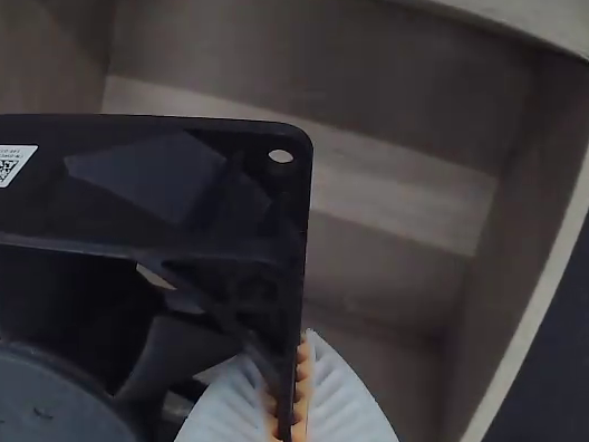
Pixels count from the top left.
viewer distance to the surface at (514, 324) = 14.5 cm
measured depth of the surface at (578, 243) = 22.0 cm
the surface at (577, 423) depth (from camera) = 24.3 cm
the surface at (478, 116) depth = 21.4 cm
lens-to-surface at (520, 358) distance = 14.4 cm
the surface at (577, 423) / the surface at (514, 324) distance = 14.1 cm
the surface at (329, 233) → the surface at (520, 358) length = 11.0 cm
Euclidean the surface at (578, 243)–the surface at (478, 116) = 6.6 cm
